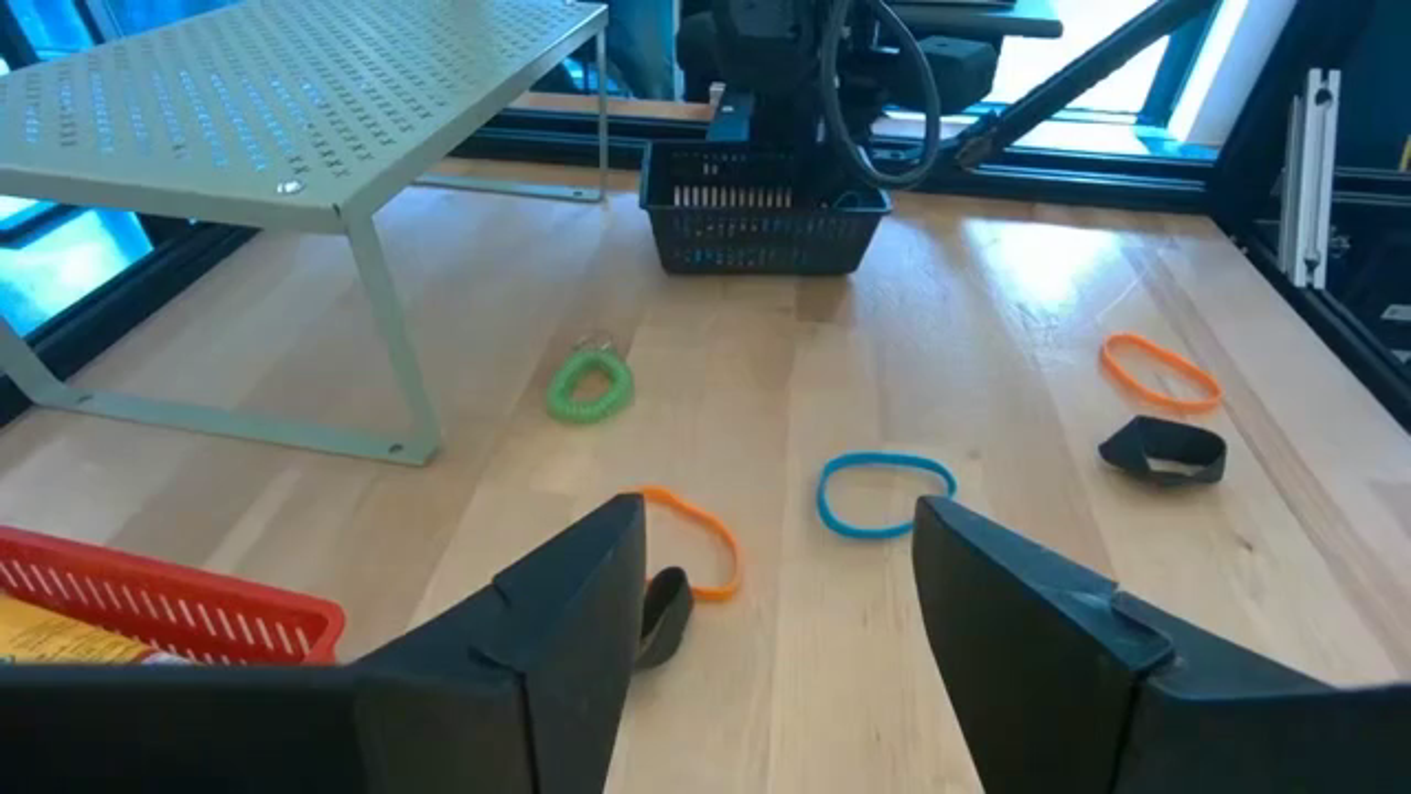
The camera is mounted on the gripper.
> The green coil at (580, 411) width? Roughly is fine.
4 centimetres
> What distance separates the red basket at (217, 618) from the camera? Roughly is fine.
22 centimetres
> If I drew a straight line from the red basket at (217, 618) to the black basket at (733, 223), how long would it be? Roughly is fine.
33 centimetres
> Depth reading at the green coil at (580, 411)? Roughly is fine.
36 centimetres
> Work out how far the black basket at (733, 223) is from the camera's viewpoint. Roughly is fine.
44 centimetres
